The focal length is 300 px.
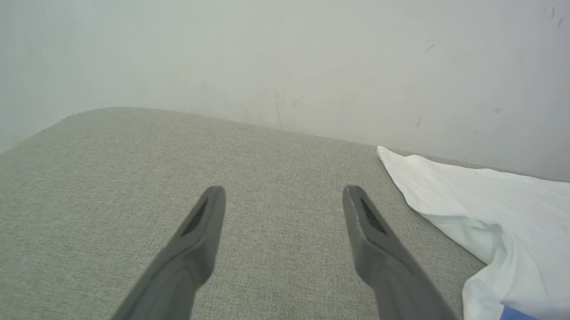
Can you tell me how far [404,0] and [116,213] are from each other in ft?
1.53

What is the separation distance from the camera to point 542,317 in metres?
0.18

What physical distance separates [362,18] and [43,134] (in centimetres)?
46.5

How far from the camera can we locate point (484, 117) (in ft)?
1.71

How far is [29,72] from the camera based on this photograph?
595mm

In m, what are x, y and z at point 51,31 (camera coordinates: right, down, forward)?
(-0.427, -0.235, 0.538)

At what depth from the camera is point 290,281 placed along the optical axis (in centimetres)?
20.8

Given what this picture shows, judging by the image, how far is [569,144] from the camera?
52.6cm

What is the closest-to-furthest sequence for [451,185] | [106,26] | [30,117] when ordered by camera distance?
[451,185], [106,26], [30,117]

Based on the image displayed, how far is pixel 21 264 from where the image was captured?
0.20 m

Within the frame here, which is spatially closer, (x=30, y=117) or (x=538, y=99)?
(x=538, y=99)

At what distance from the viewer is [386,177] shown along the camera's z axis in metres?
0.33

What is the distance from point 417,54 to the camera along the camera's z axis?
1.568ft

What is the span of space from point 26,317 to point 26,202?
0.12 m

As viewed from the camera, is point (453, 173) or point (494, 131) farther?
point (494, 131)

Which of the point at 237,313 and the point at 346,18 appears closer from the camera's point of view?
the point at 237,313

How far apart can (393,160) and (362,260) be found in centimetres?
30.2

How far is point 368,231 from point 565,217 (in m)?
0.36

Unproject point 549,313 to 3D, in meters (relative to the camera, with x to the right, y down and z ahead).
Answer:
(0.170, 0.099, 0.183)

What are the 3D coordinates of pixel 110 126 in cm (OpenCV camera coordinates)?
(-21.8, -4.2, 37.5)

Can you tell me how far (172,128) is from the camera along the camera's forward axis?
1.249 ft

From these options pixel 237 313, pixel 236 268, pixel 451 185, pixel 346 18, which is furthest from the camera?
pixel 346 18

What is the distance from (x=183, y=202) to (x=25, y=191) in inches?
5.68
